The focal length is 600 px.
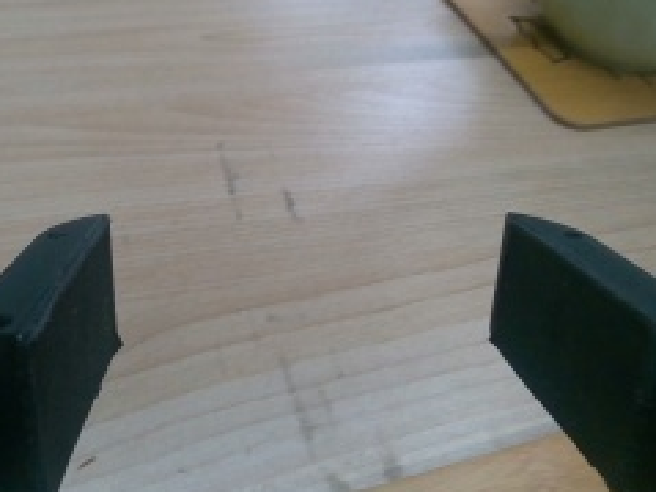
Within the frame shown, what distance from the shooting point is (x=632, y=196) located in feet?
0.881

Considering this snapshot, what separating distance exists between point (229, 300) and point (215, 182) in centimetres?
5.6

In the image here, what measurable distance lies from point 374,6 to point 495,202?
15.1 centimetres

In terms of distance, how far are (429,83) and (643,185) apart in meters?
0.103

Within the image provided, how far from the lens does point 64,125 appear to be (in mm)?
236

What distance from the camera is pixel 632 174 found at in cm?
27.9

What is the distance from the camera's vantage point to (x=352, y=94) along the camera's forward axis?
0.925ft

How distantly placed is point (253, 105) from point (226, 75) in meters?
0.025

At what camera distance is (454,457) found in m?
0.180

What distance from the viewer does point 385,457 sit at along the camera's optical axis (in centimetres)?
17.5

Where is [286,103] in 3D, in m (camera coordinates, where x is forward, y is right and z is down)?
(0.270, -0.019, -0.065)

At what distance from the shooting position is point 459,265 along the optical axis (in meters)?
0.226

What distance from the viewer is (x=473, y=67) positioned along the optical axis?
31.3cm

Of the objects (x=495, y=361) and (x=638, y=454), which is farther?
(x=495, y=361)

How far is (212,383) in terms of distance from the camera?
17.8 cm

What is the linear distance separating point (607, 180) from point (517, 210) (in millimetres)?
51

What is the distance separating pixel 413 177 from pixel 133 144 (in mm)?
117

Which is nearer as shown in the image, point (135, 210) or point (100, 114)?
point (135, 210)

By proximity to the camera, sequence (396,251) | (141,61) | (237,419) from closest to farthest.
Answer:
(237,419)
(396,251)
(141,61)

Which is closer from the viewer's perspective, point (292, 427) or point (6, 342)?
point (6, 342)

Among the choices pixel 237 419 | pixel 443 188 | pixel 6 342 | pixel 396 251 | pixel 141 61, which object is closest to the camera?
pixel 6 342

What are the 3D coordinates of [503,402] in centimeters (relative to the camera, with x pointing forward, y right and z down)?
(19.4, 5.3, 4.8)

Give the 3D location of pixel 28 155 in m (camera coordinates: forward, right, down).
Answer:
(0.221, -0.119, -0.036)
